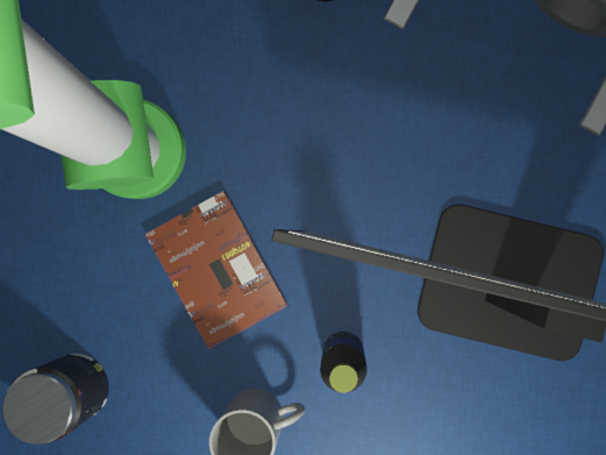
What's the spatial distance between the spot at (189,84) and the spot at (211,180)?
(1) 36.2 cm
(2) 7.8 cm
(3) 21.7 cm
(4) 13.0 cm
(4)
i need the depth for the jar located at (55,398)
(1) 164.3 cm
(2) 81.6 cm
(2)
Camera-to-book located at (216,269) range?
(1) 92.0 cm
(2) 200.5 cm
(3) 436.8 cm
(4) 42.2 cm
(1)
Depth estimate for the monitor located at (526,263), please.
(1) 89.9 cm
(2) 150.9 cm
(1)
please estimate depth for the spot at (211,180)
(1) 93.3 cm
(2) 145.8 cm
(1)
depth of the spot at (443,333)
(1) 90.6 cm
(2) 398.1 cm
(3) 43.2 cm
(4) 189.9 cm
(1)
